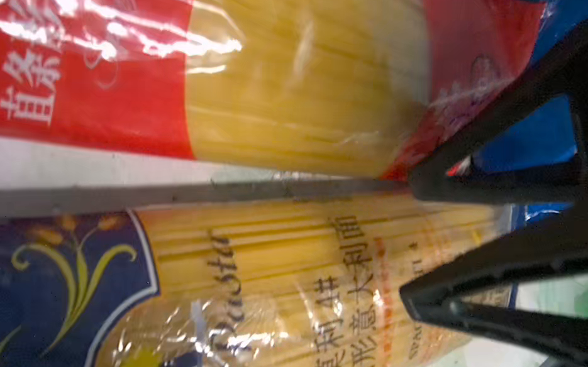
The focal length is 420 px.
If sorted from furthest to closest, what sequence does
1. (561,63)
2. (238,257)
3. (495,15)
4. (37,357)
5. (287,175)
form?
(495,15)
(287,175)
(561,63)
(238,257)
(37,357)

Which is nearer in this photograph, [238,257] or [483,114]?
[238,257]

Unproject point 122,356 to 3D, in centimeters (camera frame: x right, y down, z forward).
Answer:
(-4.1, 3.8, 9.2)

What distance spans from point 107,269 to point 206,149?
1.80 inches

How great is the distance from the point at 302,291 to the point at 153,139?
0.201 feet

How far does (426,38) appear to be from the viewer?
0.168 m

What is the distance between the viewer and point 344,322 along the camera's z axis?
138mm

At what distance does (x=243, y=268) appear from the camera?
11.9 centimetres

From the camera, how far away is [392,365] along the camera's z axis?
159mm

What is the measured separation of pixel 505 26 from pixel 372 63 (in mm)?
100

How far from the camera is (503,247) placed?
0.113 meters

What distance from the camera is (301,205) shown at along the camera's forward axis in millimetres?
148

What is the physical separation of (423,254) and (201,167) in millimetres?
90

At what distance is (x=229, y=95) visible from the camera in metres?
0.120

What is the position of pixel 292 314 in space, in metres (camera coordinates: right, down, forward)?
(-0.001, 0.037, 0.125)

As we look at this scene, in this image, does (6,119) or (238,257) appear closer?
(6,119)

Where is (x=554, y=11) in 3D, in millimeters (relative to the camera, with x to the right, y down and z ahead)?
(120, -74, 230)

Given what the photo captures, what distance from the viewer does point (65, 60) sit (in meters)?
0.091

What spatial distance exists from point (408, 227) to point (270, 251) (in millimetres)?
66

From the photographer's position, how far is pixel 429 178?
171 millimetres

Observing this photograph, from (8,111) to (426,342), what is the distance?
161 mm

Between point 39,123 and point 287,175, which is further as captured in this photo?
point 287,175

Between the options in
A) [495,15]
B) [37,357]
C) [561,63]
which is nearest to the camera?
[37,357]
